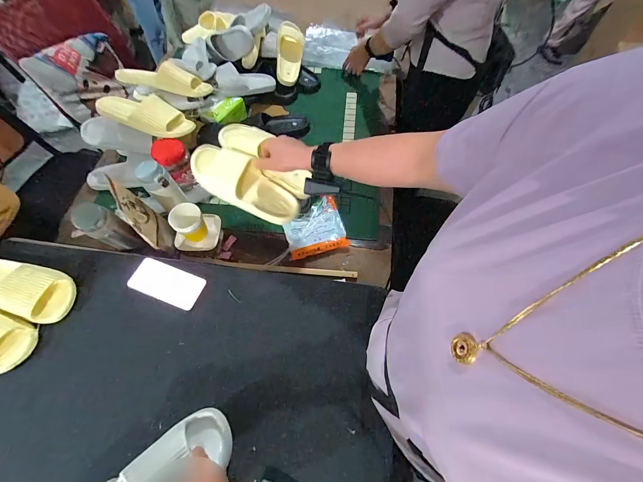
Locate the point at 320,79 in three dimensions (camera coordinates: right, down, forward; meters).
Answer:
(-0.002, -0.639, 1.100)

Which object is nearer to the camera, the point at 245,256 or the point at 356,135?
the point at 245,256

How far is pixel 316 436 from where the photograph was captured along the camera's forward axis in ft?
1.594

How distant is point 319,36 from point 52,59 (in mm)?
1123

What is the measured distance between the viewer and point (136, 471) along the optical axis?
388 mm

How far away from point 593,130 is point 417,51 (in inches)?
33.92

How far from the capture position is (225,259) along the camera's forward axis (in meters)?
0.770

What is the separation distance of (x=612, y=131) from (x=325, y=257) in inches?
24.55

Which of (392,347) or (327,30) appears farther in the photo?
(327,30)

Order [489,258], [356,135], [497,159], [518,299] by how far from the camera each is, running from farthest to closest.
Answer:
[356,135], [497,159], [489,258], [518,299]

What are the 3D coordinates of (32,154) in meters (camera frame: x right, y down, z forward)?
(-1.761, -0.526, 1.691)

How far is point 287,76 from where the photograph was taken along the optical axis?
1051 mm

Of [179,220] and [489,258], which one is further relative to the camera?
[179,220]

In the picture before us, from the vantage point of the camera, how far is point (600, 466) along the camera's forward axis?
0.142m

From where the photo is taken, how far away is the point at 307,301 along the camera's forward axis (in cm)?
61.1

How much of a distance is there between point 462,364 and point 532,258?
0.100 m

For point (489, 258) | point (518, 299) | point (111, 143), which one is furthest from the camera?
point (111, 143)

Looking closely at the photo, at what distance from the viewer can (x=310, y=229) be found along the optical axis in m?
0.799

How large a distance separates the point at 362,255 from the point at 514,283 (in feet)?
1.844

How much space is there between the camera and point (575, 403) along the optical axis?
0.158 m

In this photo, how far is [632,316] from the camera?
143 millimetres

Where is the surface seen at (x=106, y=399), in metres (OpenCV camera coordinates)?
(-0.410, 0.302, 0.529)

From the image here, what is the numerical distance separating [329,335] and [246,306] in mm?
188
